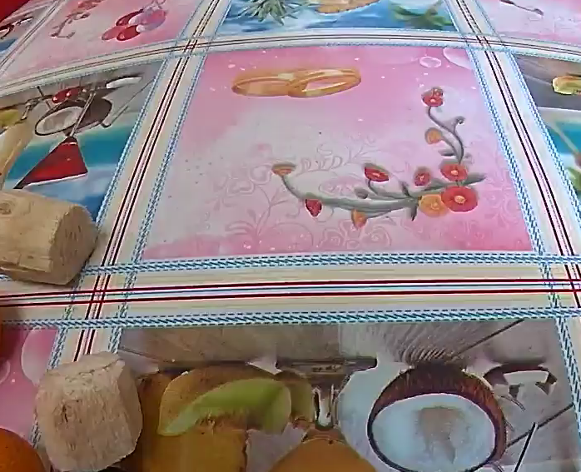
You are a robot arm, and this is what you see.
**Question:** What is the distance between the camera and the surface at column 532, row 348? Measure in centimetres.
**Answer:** 12.3 centimetres

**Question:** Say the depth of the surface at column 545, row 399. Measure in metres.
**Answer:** 0.113 metres

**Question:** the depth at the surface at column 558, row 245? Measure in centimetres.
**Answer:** 14.6 centimetres

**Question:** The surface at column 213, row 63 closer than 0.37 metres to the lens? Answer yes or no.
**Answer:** yes

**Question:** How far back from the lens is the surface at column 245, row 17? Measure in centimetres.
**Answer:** 27.0 centimetres

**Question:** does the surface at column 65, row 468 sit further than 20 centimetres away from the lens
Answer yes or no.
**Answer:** no

